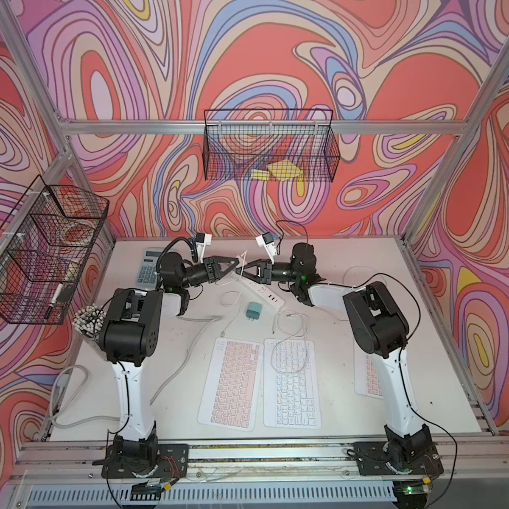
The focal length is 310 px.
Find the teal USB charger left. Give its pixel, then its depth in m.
(253, 310), 0.999 m
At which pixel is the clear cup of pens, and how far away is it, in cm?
(88, 321), 78.6 cm
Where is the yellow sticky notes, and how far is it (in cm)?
(282, 170), 93.3 cm
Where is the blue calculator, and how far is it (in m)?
(150, 257), 1.144 m
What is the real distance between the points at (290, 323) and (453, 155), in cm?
73.6
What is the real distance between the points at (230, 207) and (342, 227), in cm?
45.9
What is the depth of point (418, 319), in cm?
60.4
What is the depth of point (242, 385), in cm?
86.7
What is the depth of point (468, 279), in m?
0.934
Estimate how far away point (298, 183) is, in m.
1.103
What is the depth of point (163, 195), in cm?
112.3
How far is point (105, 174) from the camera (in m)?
1.038
